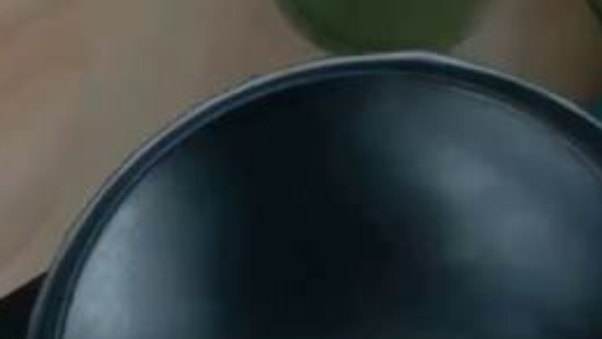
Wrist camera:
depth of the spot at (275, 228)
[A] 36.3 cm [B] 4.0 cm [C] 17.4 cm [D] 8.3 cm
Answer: D
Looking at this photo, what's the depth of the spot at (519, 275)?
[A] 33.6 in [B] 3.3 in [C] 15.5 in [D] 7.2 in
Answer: B
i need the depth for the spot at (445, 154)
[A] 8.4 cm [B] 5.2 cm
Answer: A
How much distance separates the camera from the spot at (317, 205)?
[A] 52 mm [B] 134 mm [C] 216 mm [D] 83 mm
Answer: D
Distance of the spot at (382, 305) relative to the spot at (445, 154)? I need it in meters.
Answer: 0.018 m
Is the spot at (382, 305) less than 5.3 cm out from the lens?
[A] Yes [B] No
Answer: B
